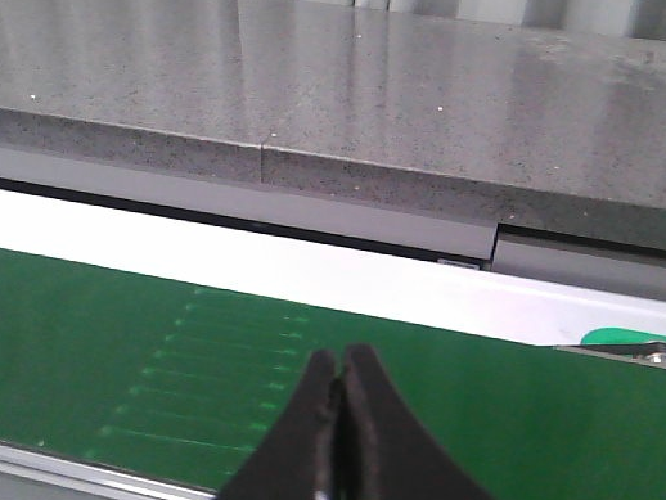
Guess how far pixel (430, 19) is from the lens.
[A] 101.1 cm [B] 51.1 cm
A
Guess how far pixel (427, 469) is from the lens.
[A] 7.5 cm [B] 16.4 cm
A
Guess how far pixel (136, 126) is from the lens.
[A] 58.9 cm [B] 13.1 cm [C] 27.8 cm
A
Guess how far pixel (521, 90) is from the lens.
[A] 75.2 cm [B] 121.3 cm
A
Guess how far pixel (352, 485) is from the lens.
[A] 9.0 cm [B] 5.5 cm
A
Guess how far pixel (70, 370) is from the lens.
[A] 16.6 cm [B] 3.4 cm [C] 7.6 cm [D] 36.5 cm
D
